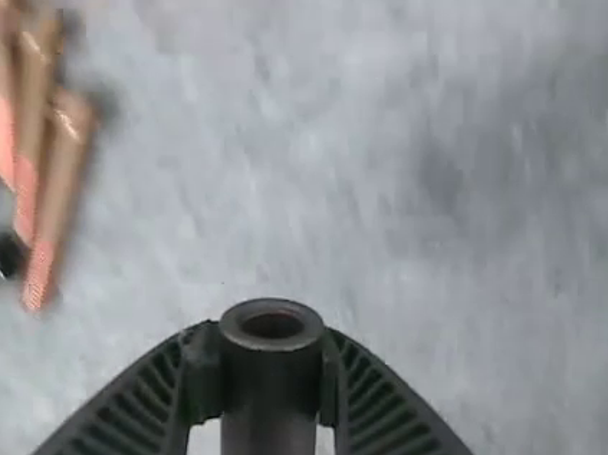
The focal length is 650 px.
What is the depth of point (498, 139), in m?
0.217
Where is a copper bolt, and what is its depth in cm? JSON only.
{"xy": [74, 119], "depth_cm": 21.6}
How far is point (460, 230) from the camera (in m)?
0.218
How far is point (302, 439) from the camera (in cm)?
12.7
